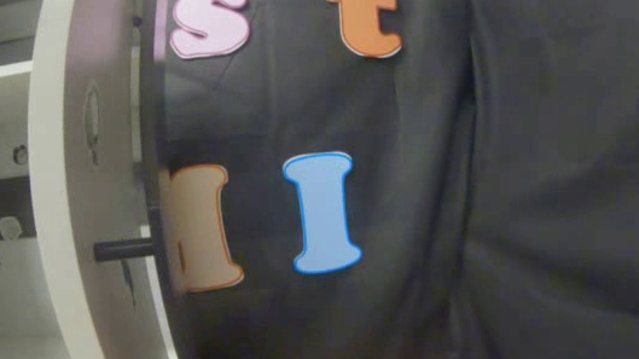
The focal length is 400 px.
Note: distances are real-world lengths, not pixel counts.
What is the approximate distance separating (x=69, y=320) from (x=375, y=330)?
0.84 metres

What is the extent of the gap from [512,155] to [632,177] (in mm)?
274

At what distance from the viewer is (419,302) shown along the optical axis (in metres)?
0.89

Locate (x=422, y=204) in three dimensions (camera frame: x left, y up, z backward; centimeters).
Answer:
(-22.7, -6.2, -83.0)

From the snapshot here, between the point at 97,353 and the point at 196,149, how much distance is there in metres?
0.70

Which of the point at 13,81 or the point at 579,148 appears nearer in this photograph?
the point at 13,81

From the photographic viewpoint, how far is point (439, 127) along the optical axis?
2.700ft

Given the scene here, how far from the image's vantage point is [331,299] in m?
0.85

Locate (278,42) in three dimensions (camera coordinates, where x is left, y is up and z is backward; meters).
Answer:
(0.095, 0.359, -0.841)

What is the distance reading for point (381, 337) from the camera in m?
0.86

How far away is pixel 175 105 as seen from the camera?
0.78m

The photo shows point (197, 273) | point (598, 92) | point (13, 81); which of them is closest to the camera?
point (13, 81)

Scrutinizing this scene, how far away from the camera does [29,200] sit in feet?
1.82

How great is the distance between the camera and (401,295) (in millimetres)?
856

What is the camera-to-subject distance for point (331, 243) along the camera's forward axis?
0.84m

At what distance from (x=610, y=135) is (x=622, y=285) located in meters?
0.29

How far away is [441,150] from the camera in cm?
82.8

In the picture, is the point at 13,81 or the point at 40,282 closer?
the point at 13,81

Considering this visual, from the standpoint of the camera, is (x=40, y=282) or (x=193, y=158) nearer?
(x=40, y=282)

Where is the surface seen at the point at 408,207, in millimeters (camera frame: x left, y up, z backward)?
(-198, -68, -835)

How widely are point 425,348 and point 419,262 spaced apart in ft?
0.99

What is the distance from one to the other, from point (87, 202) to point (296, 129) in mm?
695

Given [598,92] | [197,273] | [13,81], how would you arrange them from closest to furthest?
[13,81] → [598,92] → [197,273]
